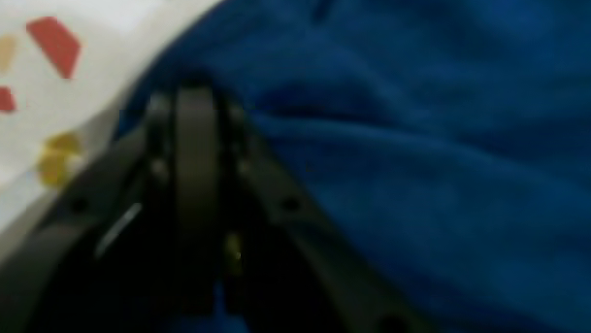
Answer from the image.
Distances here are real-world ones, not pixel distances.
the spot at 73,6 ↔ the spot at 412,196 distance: 9.0 cm
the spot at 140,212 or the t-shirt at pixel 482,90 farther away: the t-shirt at pixel 482,90
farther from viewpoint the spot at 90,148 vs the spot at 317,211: the spot at 90,148
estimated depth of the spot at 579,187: 15.1 cm
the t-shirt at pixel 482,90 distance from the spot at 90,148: 9.7 cm
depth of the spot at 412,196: 13.1 cm
